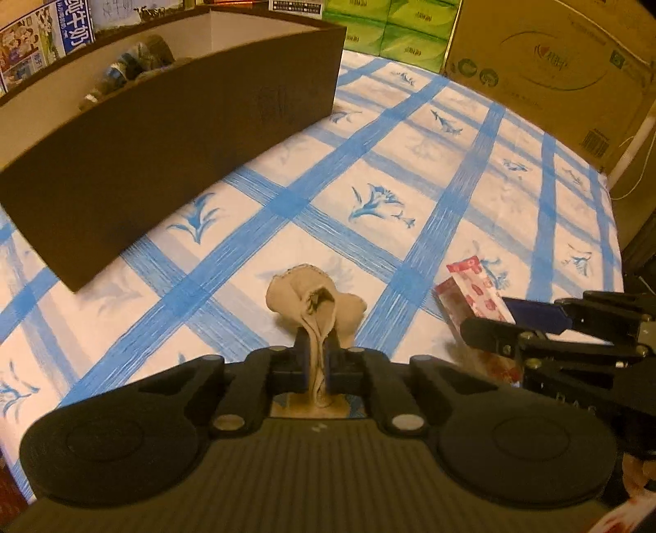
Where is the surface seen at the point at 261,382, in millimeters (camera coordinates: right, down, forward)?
(-16, 34, 78)

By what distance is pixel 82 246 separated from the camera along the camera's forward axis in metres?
0.168

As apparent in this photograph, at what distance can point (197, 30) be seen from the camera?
33.4 centimetres

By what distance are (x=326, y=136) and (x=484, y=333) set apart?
256 mm

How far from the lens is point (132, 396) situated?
62 mm

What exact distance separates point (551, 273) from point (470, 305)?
156mm

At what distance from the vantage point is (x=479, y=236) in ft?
0.848

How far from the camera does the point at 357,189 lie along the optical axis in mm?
272

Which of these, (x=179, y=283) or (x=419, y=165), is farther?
(x=419, y=165)

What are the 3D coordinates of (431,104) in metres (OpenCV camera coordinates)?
(0.176, -0.243, 0.410)

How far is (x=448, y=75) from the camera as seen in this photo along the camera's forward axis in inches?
20.04

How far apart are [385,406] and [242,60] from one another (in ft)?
0.778

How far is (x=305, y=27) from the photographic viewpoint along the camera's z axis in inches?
11.02

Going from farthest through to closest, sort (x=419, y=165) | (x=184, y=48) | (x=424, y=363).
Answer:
1. (x=184, y=48)
2. (x=419, y=165)
3. (x=424, y=363)

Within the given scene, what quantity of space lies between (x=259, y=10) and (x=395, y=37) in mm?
326

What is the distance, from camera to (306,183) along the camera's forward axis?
0.270m

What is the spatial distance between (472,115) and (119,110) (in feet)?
1.586

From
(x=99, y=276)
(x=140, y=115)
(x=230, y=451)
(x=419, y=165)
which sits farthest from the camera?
(x=419, y=165)

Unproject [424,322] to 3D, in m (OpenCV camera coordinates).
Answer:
(0.075, 0.044, 0.204)

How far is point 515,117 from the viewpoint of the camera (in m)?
0.437

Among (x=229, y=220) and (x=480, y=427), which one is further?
(x=229, y=220)

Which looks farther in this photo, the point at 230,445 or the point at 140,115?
the point at 140,115

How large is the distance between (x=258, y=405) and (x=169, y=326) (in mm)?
142
